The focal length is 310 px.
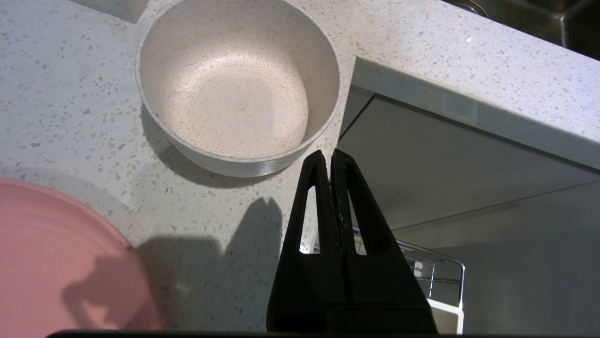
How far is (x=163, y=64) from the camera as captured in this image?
188 millimetres

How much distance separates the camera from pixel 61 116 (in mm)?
202

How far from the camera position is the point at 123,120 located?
20.7 centimetres

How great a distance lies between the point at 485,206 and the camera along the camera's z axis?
508 millimetres

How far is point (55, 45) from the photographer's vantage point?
215 millimetres

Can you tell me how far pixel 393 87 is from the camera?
0.27 meters

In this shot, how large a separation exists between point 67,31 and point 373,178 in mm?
443

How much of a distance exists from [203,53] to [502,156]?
33.3 centimetres

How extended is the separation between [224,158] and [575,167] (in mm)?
378

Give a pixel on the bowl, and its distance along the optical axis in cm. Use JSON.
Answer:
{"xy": [234, 84], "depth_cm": 22.6}

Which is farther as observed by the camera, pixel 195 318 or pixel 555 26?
pixel 555 26

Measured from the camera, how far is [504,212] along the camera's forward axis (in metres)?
0.49

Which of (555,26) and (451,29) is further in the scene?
(555,26)

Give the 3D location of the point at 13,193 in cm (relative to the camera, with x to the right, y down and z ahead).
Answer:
(-15.9, 1.4, 16.6)

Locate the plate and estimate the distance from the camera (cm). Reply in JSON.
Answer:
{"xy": [55, 263], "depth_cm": 16.5}

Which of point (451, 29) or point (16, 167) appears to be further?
point (451, 29)

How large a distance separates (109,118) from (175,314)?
0.14m

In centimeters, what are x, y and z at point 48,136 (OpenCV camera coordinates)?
(-16.5, -2.1, 19.6)

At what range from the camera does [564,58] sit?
0.939 ft
